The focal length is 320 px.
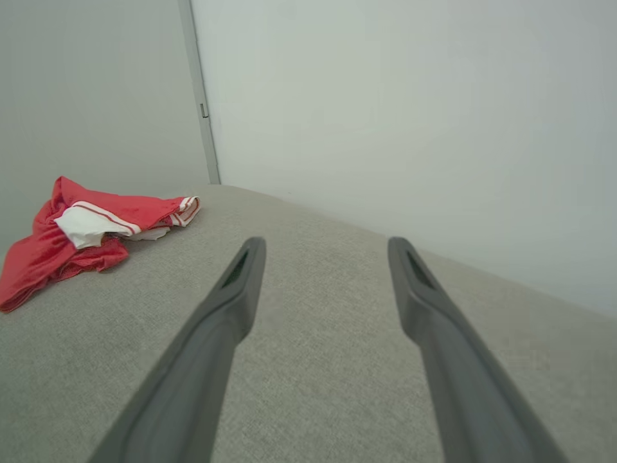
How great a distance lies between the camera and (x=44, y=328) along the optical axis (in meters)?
0.306

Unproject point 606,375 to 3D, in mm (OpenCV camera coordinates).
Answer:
(255, 124, 250)

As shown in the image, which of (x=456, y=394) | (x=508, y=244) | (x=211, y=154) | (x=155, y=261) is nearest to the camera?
(x=456, y=394)

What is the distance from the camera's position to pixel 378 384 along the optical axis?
244 millimetres

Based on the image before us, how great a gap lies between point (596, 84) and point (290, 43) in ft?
1.683

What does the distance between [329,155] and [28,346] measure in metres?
0.550

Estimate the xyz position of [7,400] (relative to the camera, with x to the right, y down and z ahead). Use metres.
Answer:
(-0.239, 0.134, 0.247)

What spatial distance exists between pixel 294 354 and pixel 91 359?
0.172 meters

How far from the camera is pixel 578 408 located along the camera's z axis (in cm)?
22.4

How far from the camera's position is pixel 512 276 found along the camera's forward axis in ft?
1.663

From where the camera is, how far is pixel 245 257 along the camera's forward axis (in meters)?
0.100

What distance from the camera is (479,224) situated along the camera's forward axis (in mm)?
515

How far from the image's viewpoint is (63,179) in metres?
0.473

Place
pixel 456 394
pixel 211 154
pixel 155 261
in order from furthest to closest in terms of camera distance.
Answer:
pixel 211 154 > pixel 155 261 > pixel 456 394

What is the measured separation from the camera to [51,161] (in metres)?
0.643

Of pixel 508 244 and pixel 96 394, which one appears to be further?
pixel 508 244

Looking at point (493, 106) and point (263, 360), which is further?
point (493, 106)

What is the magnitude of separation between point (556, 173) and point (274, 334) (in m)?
0.441

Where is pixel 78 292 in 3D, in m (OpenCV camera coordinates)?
(-0.249, 0.066, 0.347)

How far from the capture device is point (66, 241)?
381 mm

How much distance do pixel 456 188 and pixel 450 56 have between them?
0.665ft

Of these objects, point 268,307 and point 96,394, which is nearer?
point 96,394

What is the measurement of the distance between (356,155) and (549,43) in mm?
338
